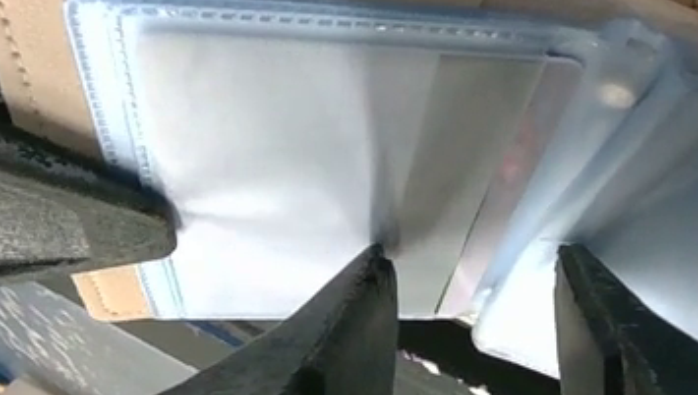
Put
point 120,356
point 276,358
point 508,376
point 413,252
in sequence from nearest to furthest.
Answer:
point 276,358
point 413,252
point 508,376
point 120,356

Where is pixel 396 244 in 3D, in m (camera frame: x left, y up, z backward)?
(-0.008, -0.008, -0.146)

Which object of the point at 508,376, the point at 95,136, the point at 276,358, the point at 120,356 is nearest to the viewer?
the point at 276,358

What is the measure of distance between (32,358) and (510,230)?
19.31 inches

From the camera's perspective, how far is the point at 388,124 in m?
0.12

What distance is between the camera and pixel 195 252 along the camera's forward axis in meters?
0.15

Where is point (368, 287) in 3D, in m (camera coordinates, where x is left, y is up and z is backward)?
(-0.003, -0.013, -0.122)

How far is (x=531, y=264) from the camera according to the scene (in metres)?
0.15

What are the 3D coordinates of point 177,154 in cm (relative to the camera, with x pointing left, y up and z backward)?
(2.4, 0.6, -12.6)

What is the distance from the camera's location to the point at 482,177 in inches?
5.09

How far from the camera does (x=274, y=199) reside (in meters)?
0.13

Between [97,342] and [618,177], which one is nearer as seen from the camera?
[618,177]

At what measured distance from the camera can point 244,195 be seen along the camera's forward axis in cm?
13.3

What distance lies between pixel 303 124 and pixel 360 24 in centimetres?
2.1

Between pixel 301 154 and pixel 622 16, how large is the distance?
0.162 ft

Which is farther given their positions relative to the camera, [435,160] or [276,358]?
[435,160]

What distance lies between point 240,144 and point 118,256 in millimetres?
31

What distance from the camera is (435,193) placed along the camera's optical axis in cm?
13.3

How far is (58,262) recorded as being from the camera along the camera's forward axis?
13.8cm

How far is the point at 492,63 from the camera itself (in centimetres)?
10.8

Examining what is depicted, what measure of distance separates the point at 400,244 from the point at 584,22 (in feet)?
0.19

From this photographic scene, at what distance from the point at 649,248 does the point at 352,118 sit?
0.178ft

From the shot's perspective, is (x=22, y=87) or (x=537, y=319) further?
(x=537, y=319)
